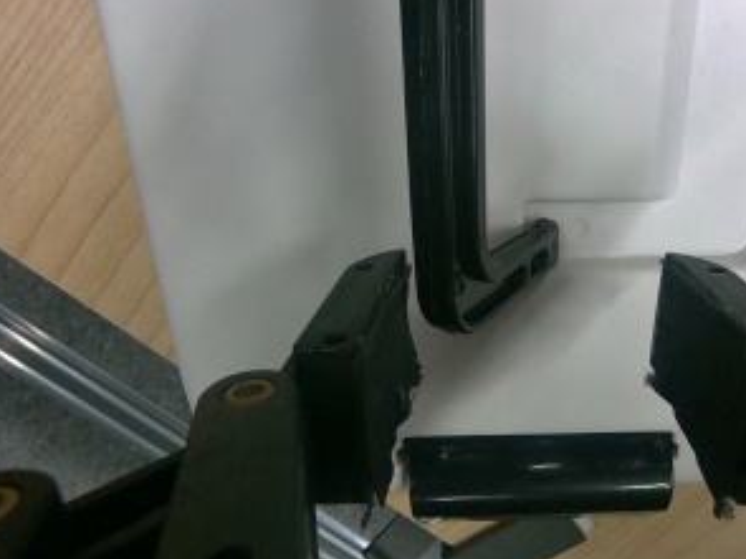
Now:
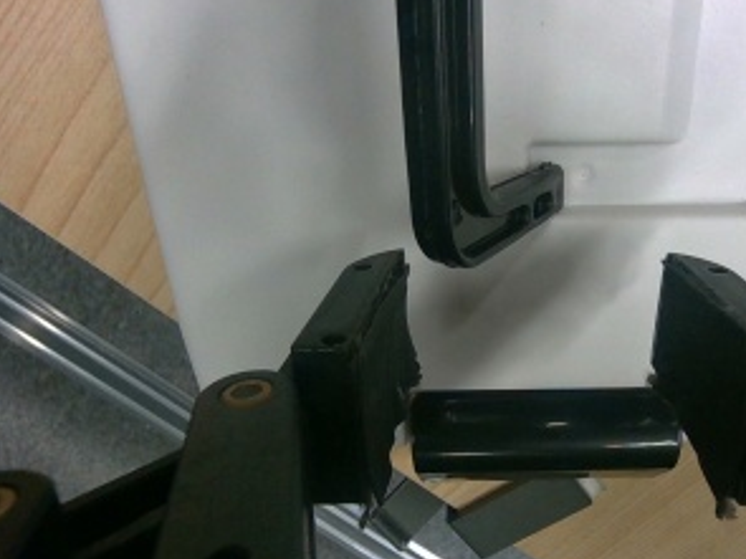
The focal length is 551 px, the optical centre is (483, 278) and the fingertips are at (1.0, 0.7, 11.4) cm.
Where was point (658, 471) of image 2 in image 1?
[651, 512]
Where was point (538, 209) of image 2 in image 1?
[535, 267]
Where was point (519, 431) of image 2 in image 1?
[513, 475]
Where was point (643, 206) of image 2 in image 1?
[637, 257]
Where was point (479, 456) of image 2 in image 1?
[475, 499]
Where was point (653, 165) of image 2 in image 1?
[646, 218]
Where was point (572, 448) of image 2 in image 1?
[566, 491]
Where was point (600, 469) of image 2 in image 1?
[593, 511]
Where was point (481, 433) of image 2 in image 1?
[477, 477]
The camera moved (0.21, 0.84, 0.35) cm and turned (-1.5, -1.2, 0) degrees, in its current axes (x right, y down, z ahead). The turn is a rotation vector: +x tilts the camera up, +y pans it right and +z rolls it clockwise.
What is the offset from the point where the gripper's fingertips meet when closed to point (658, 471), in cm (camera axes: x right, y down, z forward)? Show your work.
Same point in image 1: (651, 512)
Lens distortion: small
With the camera's turn undone = (651, 512) rotated by (1.5, 1.2, 0) degrees = (662, 497)
Parallax in y = 497 - 471 = 26 px
Pixels from centre = 497 - 278 = 219 px
Depth = (focal length * move down - pixels from centre * move ahead) / parallax = (551 * 0.84 - 219 * 0.35) / 26 = (462.84 - 76.65) / 26 = 386.19 / 26 = 14.9 cm
Right of the camera = (x - centre x) * depth / focal length = (658 - 483) * 14.9 / 551 = 4.7 cm
Down from the camera = (y - centre y) * depth / focal length = (471 - 278) * 14.9 / 551 = 5.2 cm
Offset = (right, down, depth) - fingertips = (4.7, 5.2, 14.9) - (1.0, 0.7, 11.4) = (3.7, 4.5, 3.5) cm
Between the fingers? no
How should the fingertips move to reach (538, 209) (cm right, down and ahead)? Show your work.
Same point in image 1: (535, 267)
Lens distortion: small
With the camera's turn undone = (535, 267) rotated by (1.5, 1.2, 0) degrees = (547, 253)
Parallax in y = 253 - 209 = 44 px
Pixels from centre = 253 - 278 = -25 px
Depth = (focal length * move down - pixels from centre * move ahead) / parallax = (551 * 0.84 - (-25) * 0.35) / 44 = (462.84 - (-8.75)) / 44 = 471.59 / 44 = 10.7 cm
Right of the camera = (x - centre x) * depth / focal length = (538 - 483) * 10.7 / 551 = 1.1 cm
Down from the camera = (y - centre y) * depth / focal length = (209 - 278) * 10.7 / 551 = -1.3 cm
Offset = (right, down, depth) - fingertips = (1.1, -1.3, 10.7) - (1.0, 0.7, 11.4) = (0.1, -2.0, -0.7) cm
Between the fingers? no
